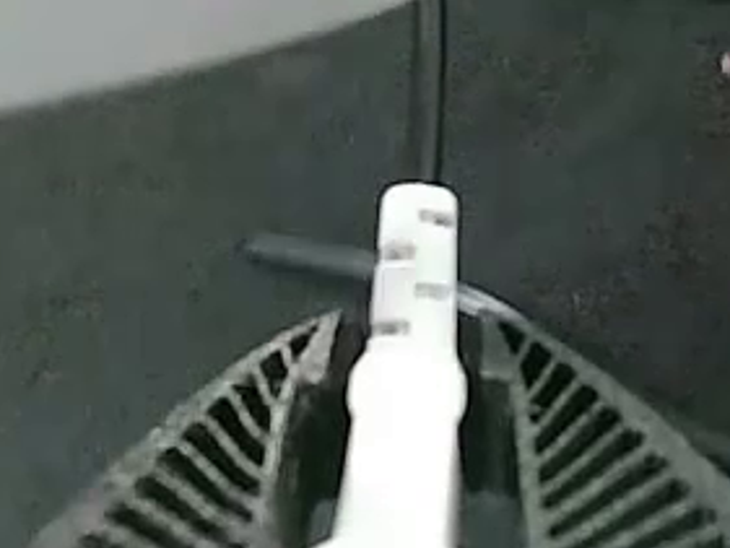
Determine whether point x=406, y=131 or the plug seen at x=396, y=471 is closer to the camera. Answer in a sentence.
Of point x=406, y=131 and the plug seen at x=396, y=471, the camera is closer to the plug seen at x=396, y=471.
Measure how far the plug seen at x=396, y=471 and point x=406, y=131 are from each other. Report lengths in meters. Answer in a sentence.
The vector from the plug seen at x=396, y=471 to point x=406, y=131 has a length of 0.163 m.
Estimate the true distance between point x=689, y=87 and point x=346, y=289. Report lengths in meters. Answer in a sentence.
The actual distance between point x=689, y=87 and point x=346, y=289 is close to 0.088 m.
